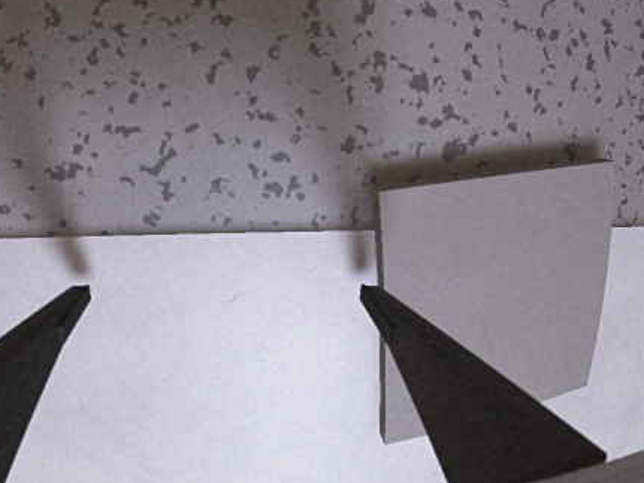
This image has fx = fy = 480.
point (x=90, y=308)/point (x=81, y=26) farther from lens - point (x=90, y=308)
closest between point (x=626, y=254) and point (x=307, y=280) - point (x=307, y=280)
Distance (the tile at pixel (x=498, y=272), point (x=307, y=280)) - 7.4 cm
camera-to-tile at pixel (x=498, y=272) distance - 17.8 cm
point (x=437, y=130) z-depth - 16.8 cm
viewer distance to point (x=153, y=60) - 14.1 cm
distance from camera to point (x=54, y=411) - 16.8 cm
